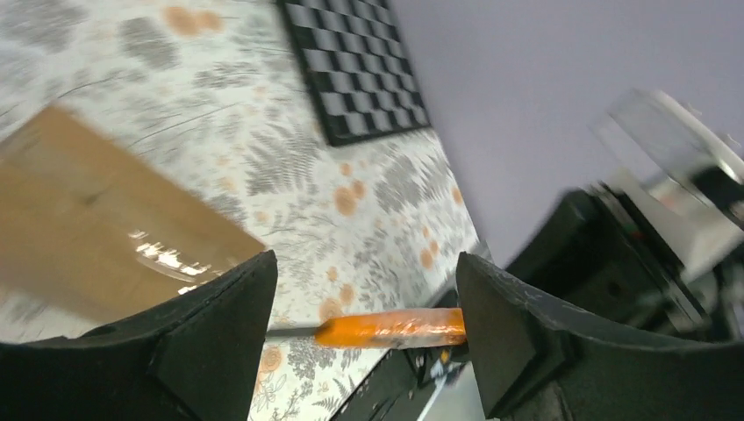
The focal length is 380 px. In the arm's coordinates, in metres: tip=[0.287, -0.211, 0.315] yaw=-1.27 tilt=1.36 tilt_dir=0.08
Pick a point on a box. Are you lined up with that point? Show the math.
Box: at (115, 241)
Where the gripper would land if lowered straight down: (129, 322)
Offset right in the image ≈ -0.051 m
Offset up in the image ≈ 0.037 m
Image right, in the arm's axes = (cos(yaw), sin(yaw)) = (cos(-1.27), sin(-1.27)) = (0.296, -0.955)
Image up, in the arm's axes = (-sin(yaw), cos(yaw)) = (0.955, 0.296)
Move = offset right × image right + offset up × image up = -0.051 × (0.296, -0.955) + 0.037 × (0.955, 0.296) = (0.020, 0.060) m
New position = tip + move = (0.287, -0.211) + (0.020, 0.060) = (0.307, -0.151) m
Distance to move = √(0.020² + 0.060²) = 0.063 m
Lined up (within 0.02 m)? 0.063 ≥ 0.02, so no
